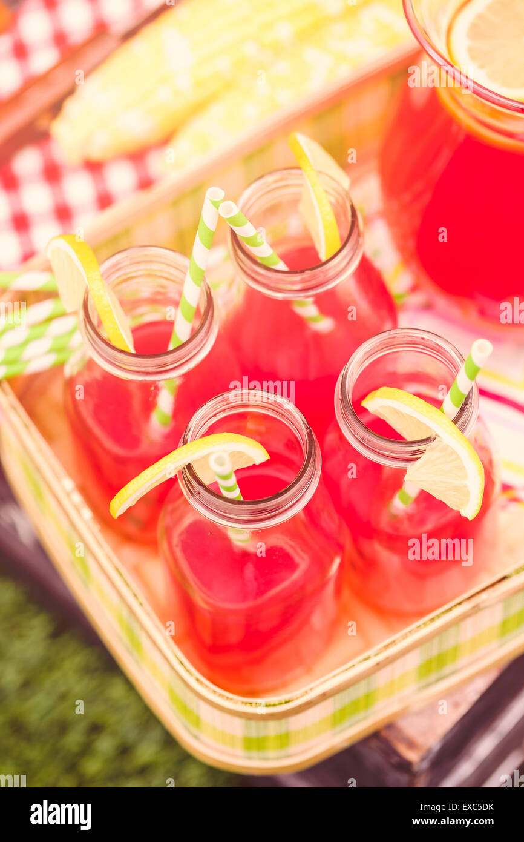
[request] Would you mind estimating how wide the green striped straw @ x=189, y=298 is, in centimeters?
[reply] 0.6 cm
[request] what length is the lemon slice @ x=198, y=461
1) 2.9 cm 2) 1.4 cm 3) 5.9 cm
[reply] 3
